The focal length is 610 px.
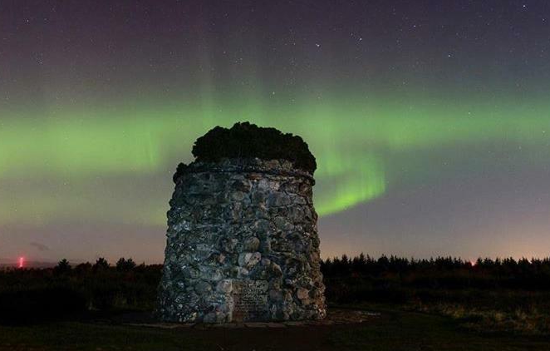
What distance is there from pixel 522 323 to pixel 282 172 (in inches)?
294

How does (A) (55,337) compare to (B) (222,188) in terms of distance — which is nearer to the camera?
(A) (55,337)

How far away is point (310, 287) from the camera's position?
680 inches

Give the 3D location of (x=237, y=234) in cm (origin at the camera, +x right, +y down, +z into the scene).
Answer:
(-102, 161, 1654)

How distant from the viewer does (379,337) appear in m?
13.1

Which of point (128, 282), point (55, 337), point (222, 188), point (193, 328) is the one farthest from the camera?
point (128, 282)

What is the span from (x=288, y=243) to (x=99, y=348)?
7.36m

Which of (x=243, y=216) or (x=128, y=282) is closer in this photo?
(x=243, y=216)

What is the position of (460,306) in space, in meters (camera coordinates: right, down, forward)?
(6.82, 4.81, 22.46)

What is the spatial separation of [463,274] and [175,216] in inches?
1032

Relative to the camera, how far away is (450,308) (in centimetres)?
2162

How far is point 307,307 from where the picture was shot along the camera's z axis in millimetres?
17015

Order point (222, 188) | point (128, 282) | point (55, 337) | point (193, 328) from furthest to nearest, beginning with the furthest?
point (128, 282), point (222, 188), point (193, 328), point (55, 337)

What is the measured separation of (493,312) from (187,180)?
1056cm

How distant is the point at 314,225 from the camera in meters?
18.2

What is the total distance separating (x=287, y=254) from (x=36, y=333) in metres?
6.94

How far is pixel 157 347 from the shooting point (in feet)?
36.9

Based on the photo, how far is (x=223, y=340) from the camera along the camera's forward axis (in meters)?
12.4

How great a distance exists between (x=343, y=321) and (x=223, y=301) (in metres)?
3.23

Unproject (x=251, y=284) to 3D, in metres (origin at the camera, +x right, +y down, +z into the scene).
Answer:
(-0.64, 2.91, 16.41)

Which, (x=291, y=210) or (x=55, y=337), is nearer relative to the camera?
(x=55, y=337)

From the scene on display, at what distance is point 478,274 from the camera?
3802 centimetres

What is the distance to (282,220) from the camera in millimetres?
17105
